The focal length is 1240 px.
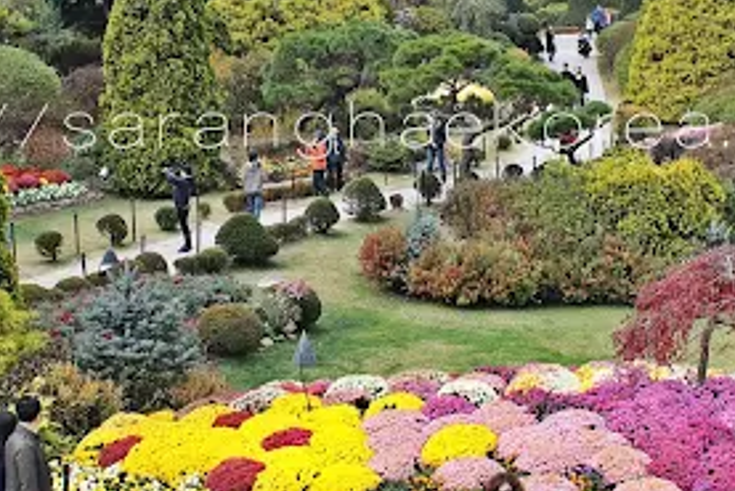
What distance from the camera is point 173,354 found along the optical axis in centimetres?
1279

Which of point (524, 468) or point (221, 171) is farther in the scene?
point (221, 171)

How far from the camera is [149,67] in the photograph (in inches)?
1026

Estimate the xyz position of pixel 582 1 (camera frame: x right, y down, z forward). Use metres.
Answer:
(10.06, -11.42, 57.21)

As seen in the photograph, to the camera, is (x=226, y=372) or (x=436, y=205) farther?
(x=436, y=205)

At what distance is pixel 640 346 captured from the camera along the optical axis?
11.7 metres

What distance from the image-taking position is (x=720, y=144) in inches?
929

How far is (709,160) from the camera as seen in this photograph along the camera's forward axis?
73.3 feet

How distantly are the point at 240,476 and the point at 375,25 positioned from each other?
2088 centimetres

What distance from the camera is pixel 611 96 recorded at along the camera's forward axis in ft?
134

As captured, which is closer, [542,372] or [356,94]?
[542,372]

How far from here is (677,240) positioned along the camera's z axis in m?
18.9

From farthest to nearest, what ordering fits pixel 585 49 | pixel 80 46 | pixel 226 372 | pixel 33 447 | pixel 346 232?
pixel 585 49 > pixel 80 46 > pixel 346 232 > pixel 226 372 > pixel 33 447

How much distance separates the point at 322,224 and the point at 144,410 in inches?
384

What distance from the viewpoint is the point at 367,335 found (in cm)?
1619

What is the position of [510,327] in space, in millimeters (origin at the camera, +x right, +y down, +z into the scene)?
(1913, 1088, 16608)

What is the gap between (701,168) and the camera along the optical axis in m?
19.9

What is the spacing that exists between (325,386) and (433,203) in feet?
38.6

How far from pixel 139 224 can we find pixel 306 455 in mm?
14358

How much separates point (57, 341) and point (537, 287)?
735 centimetres

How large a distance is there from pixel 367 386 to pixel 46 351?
3.34 meters

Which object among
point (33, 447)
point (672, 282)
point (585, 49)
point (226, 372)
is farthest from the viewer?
point (585, 49)

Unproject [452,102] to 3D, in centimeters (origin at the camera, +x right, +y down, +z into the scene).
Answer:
(170, -287, 2460)
